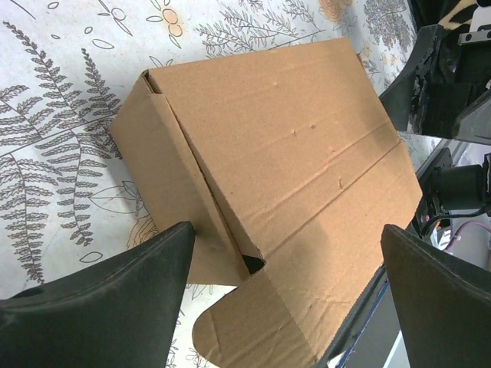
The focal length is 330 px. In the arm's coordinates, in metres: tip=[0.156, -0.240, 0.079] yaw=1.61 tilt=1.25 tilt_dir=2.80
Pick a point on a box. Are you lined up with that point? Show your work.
Box: at (264, 149)
Spot straight below the gripper: (280, 229)
Gap right in the picture ≈ -0.006 m
Gap up in the picture ≈ 0.038 m
Picture right, in the arm's axes = (cos(yaw), sin(yaw)) = (cos(1.61), sin(1.61)) = (-0.039, 0.999)
Picture up, in the arm's axes = (-sin(yaw), cos(yaw)) = (-0.999, -0.039)
Move = gap right × picture right + gap up × picture up = -0.006 × (-0.039, 0.999) + 0.038 × (-0.999, -0.039) = (-0.038, -0.007) m
Target = tip + move = (0.156, -0.240) + (-0.038, -0.007) = (0.118, -0.247) m
Length of the move = √((-0.038)² + (-0.007)²) = 0.039 m
Lined up (within 0.02 m)? 0.039 ≥ 0.02, so no
